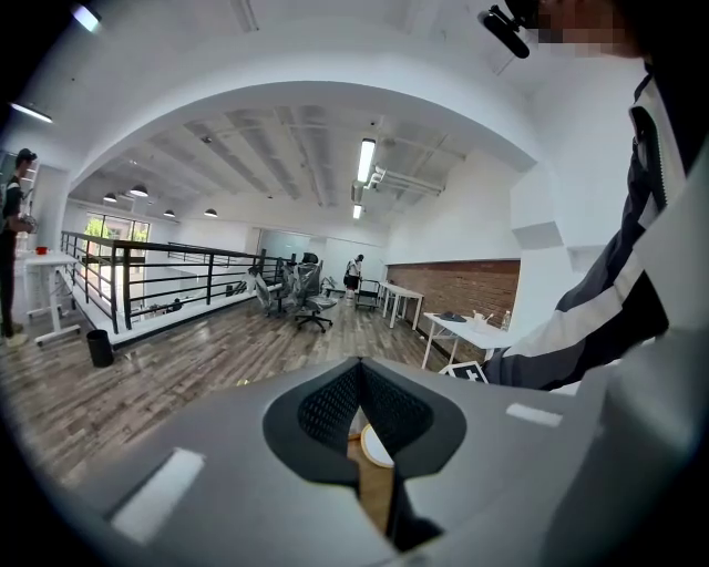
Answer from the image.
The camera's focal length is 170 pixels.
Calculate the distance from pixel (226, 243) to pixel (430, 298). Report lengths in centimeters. Around 583.9 cm.
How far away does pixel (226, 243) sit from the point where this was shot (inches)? Around 173.8 in.
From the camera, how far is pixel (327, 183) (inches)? Around 172.5 in.
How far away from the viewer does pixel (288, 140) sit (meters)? Around 2.696 m.
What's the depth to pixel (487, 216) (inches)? Around 62.2 in.
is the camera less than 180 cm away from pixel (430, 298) No.
